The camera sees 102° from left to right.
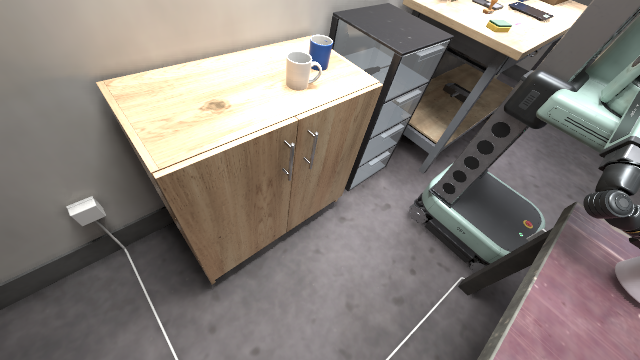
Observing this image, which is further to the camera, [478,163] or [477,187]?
[477,187]

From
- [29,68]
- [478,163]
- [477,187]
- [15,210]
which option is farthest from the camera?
[477,187]

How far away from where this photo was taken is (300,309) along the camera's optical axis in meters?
1.188

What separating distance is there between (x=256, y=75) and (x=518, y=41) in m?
1.188

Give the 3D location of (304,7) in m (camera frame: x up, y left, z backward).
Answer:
(0.684, 0.061, -1.039)

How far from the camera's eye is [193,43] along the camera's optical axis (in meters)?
0.856

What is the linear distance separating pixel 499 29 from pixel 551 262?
106.5cm

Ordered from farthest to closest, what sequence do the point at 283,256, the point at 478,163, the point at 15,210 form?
the point at 283,256, the point at 478,163, the point at 15,210

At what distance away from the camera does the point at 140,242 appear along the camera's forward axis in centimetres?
126.7

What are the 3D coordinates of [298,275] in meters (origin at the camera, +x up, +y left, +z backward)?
(-0.467, 0.105, -1.281)

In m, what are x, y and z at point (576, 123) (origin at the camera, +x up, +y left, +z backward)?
(0.168, -0.764, -0.780)

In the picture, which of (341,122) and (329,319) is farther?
(329,319)

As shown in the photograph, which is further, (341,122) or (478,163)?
(478,163)

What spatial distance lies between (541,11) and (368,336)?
2.017 m

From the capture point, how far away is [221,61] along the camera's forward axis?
90.3cm

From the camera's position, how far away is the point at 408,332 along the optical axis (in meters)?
1.195

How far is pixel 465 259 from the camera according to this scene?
55.47 inches

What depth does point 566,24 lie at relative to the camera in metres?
1.492

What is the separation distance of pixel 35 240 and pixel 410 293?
156.2 cm

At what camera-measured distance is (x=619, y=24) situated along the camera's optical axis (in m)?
0.700

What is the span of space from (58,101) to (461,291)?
1.773 metres

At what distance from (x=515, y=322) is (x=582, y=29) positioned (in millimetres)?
833

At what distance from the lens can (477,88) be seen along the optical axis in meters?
1.348
